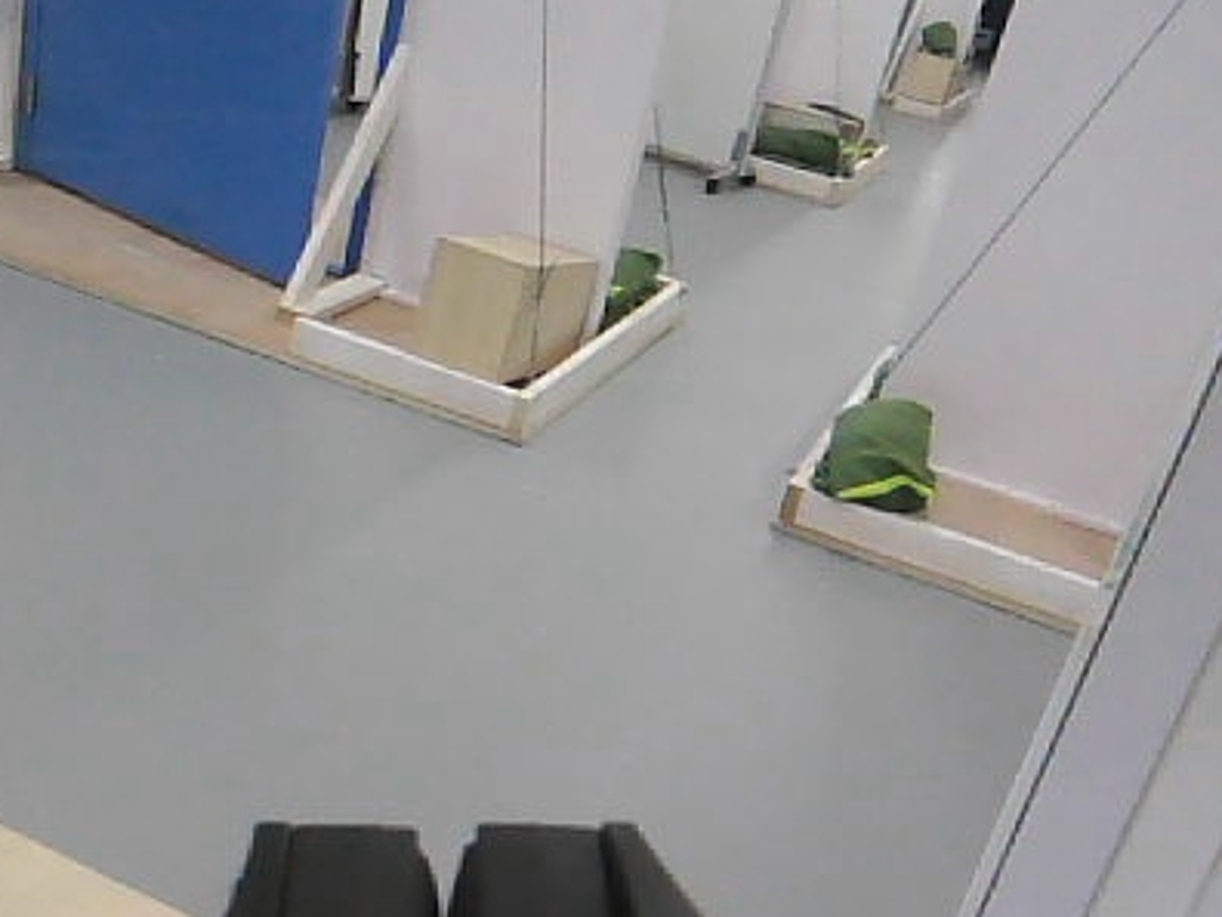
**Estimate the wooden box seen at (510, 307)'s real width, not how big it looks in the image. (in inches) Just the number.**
11.3

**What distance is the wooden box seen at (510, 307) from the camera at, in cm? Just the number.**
295.9

